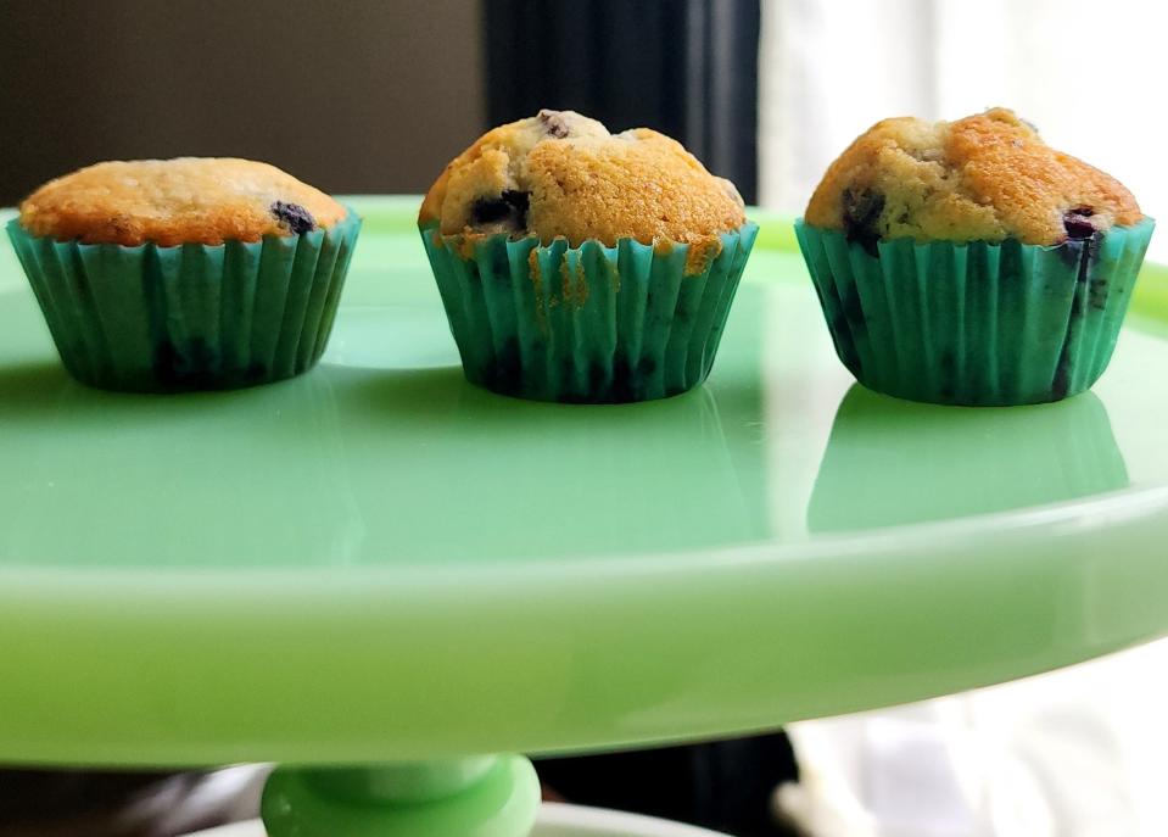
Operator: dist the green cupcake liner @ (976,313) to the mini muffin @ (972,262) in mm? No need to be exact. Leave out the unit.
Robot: 9
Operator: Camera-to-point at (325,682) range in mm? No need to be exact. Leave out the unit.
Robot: 219
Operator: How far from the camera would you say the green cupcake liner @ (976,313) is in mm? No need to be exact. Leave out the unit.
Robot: 328
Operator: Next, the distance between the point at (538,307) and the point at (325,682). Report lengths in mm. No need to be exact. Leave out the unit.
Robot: 122
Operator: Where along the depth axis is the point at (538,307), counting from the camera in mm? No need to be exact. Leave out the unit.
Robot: 329
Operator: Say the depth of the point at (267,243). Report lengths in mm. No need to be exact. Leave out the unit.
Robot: 334
